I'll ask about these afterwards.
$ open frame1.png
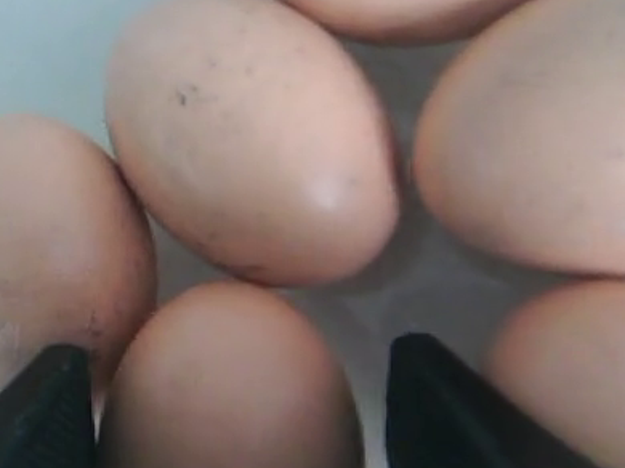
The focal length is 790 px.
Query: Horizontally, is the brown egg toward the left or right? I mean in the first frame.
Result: left
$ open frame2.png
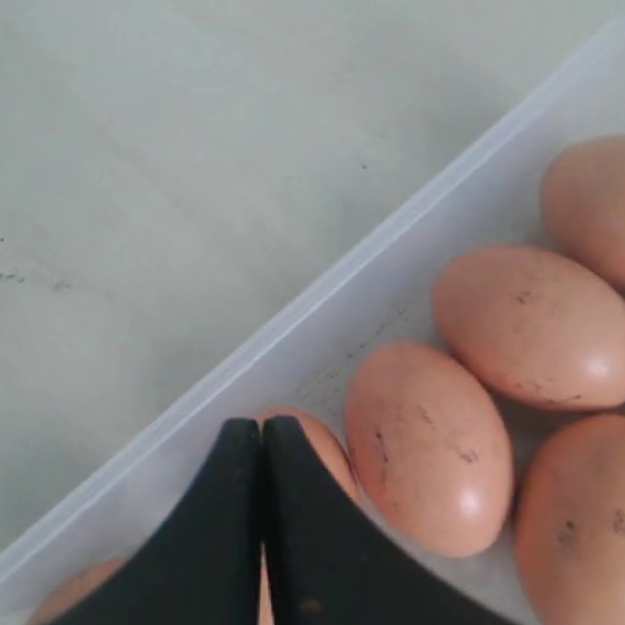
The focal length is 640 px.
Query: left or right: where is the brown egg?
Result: right
